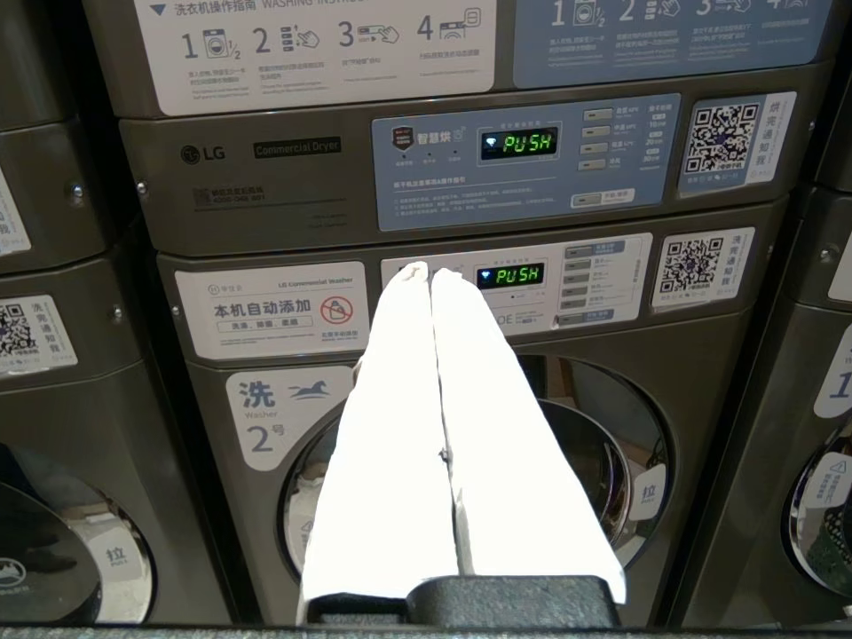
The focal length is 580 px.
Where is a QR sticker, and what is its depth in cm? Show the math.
Location: (724, 122)
Edges: (715, 170), (728, 104)
Apparent size = √((728 − 715)² + (170 − 104)²) = 67 px
Actual size ≈ 6.1 cm
Depth = focal length × actual size ÷ apparent size = 580 × 6.1 ÷ 67 = 52.8 cm
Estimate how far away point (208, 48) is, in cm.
46.9
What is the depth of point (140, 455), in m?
0.707
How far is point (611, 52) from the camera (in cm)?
49.4
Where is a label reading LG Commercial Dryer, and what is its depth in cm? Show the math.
Location: (255, 54)
Edges: (147, 58), (493, 58)
Apparent size = 493 − 147 = 346 px
Actual size ≈ 28.6 cm
Depth = focal length × actual size ÷ apparent size = 580 × 28.6 ÷ 346 = 47.9 cm
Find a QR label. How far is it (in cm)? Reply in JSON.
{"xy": [14, 331], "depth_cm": 59.3}
